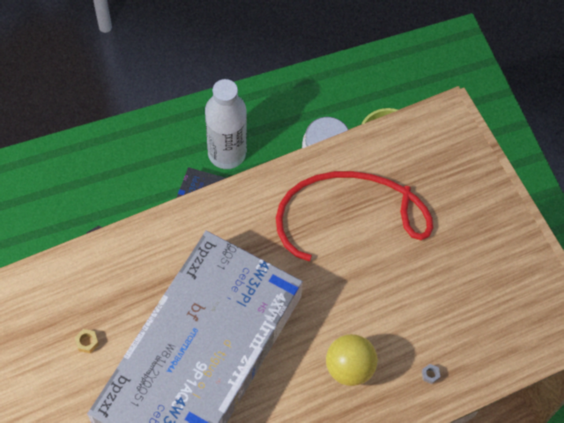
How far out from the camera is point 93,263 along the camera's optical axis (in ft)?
3.075

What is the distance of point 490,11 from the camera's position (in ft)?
8.529

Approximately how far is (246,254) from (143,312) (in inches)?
3.82

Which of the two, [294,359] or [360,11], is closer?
[294,359]

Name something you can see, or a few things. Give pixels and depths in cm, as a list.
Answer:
- ball [352,359]: 86.8 cm

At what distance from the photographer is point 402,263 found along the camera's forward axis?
0.945m

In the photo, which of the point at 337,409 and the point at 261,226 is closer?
the point at 337,409

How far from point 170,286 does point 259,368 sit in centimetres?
9.6

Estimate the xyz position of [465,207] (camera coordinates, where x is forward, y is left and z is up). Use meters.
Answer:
(0.969, -0.155, 0.003)

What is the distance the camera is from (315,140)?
141.1 centimetres

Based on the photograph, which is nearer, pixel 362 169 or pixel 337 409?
pixel 337 409

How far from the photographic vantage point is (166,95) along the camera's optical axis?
248.3cm

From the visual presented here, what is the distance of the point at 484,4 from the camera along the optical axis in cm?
260.7

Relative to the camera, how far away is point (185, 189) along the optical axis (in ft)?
4.923

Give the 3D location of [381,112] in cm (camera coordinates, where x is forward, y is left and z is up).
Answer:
(147.2, -12.7, 12.7)

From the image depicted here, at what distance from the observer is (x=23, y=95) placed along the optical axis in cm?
247.3

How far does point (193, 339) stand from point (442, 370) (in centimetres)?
20.0

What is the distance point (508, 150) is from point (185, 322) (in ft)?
2.667
